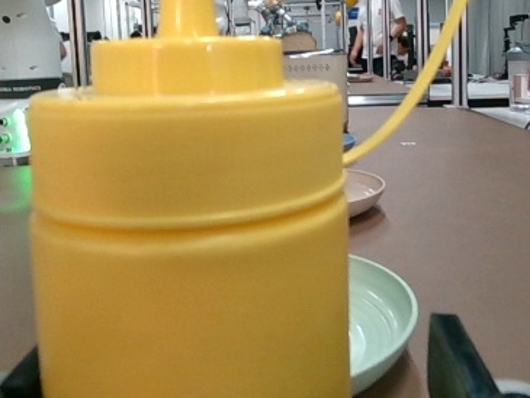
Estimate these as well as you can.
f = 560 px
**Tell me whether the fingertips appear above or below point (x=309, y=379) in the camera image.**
Above.

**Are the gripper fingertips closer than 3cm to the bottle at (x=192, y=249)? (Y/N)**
N.

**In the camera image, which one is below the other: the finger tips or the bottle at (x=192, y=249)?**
The finger tips.

